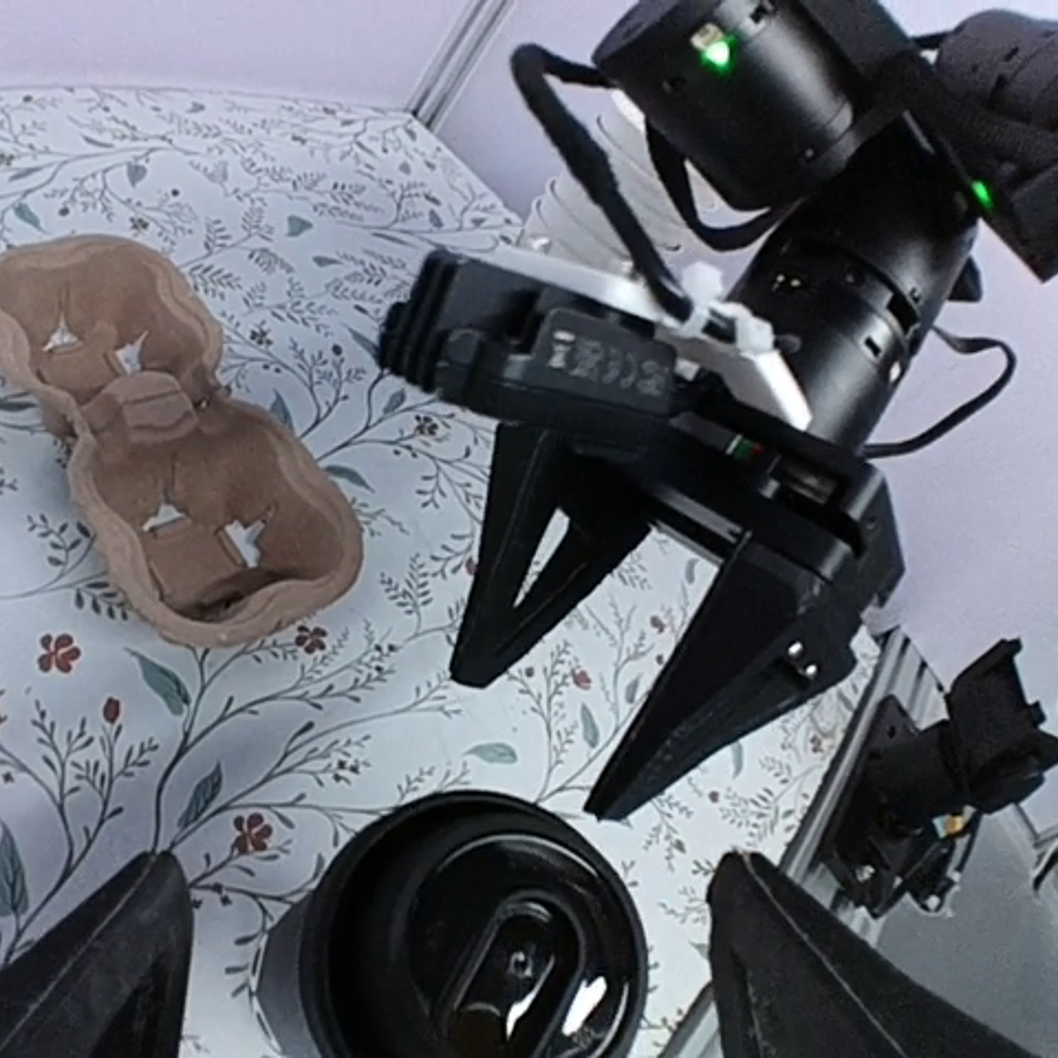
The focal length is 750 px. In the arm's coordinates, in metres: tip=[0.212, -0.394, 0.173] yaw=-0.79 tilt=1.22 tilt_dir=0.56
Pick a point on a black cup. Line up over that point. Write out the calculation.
Black cup: at (466, 931)
Where the gripper would land: (307, 942)
Error right in the picture: about 0.030 m
Error up in the picture: about 0.004 m
Picture right, in the arm's axes = (cos(yaw), sin(yaw)) = (cos(-0.79), sin(-0.79)) = (0.704, -0.710)
Picture up, in the arm's axes = (-sin(yaw), cos(yaw)) = (0.710, 0.704)
Move = error right * picture right + error up * picture up = 0.030 * (0.704, -0.710) + 0.004 * (0.710, 0.704) = (0.024, -0.018) m
New position = tip + move = (0.212, -0.394) + (0.024, -0.018) = (0.236, -0.412) m
Length of the move = sqrt(0.024^2 + (-0.018)^2) = 0.030 m
Lined up before the move (within 0.02 m)? 0.030 >= 0.02, so no
